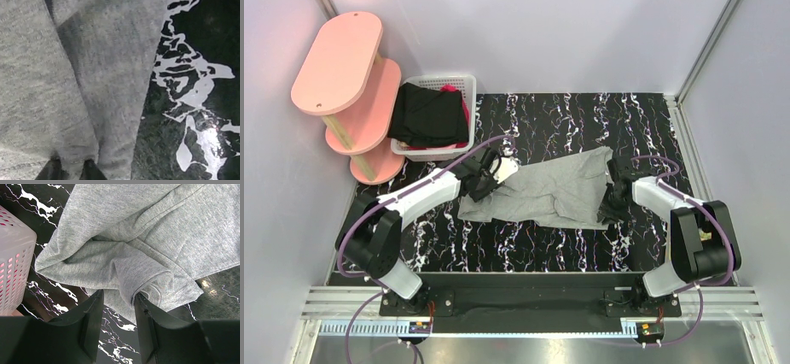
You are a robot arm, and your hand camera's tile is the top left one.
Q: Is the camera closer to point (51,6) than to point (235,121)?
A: Yes
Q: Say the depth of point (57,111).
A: About 11.9 cm
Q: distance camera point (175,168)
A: About 14.8 cm
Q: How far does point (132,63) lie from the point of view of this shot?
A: About 11.5 cm
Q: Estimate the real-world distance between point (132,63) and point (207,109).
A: About 3.6 cm
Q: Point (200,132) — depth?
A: About 13.6 cm
